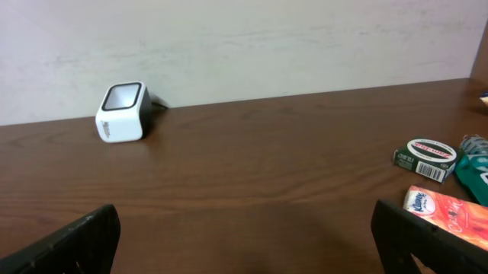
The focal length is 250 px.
L/R offset to the small barcode from the tips?
Options: 24.5 cm left | 24.5 cm right
24.5 cm right
L/R offset to the teal packet near (471, 168) from the tips?
Options: 28.1 cm left | 28.1 cm right
28.1 cm right
L/R offset to the orange packet near (460, 216) from the tips?
Options: 22.2 cm left | 22.2 cm right
22.2 cm right
How far must the jaws travel forward to reach the level of the orange packet near (460, 216)?
Options: 12.3 cm | 5.8 cm
12.3 cm
How much more forward travel do the fingers need to be level with the small barcode?
Options: 11.5 cm | 20.9 cm | 6.4 cm
20.9 cm
